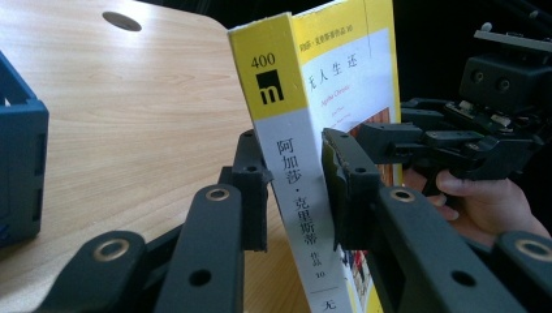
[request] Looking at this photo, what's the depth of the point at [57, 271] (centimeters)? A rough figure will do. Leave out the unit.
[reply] 15
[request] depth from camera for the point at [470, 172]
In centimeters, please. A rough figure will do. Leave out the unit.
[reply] 17
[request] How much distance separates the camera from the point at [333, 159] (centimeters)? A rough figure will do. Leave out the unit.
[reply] 9
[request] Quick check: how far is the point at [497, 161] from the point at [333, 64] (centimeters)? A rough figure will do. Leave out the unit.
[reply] 13
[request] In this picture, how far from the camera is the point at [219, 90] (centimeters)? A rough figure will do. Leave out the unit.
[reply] 39
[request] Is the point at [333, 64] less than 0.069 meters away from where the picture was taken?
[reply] No.
